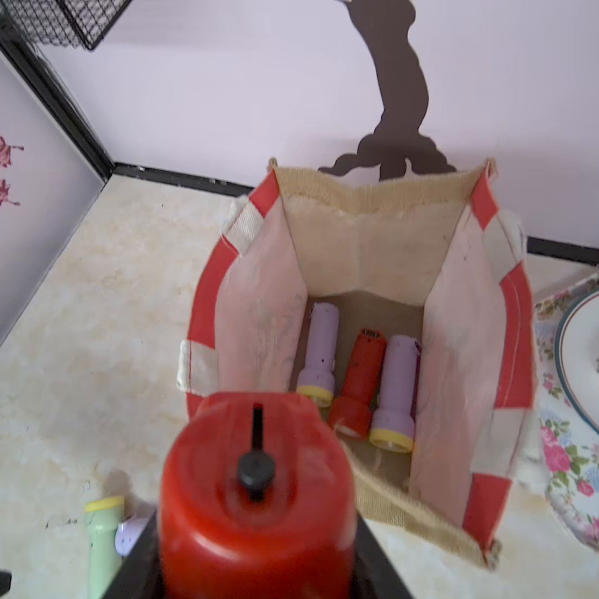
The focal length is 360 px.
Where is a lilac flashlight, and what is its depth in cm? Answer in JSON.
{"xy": [393, 428], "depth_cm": 38.9}
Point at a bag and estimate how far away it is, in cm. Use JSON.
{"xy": [411, 251], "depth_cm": 35.9}
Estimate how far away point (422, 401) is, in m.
0.395
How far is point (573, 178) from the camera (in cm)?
43.2
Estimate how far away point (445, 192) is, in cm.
28.9
